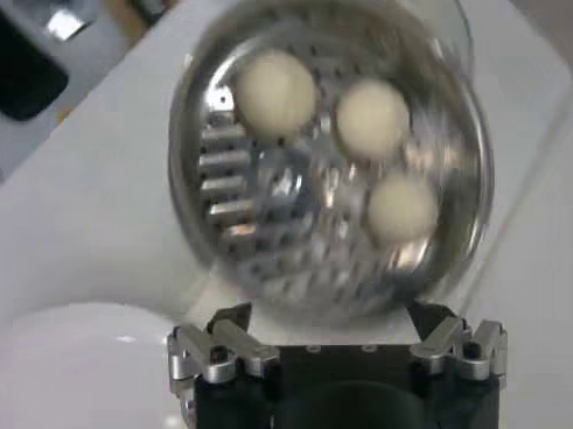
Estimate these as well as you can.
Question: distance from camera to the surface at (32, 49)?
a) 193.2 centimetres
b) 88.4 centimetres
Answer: b) 88.4 centimetres

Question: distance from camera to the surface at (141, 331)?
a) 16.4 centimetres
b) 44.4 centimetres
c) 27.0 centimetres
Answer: b) 44.4 centimetres

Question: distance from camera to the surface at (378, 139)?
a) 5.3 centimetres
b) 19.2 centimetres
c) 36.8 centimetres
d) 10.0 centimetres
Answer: c) 36.8 centimetres

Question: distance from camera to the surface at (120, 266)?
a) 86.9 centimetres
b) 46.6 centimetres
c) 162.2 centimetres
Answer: b) 46.6 centimetres

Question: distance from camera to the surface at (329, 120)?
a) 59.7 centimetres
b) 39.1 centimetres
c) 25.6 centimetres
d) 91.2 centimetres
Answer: b) 39.1 centimetres

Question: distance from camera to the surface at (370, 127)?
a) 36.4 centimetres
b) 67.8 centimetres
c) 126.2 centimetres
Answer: a) 36.4 centimetres

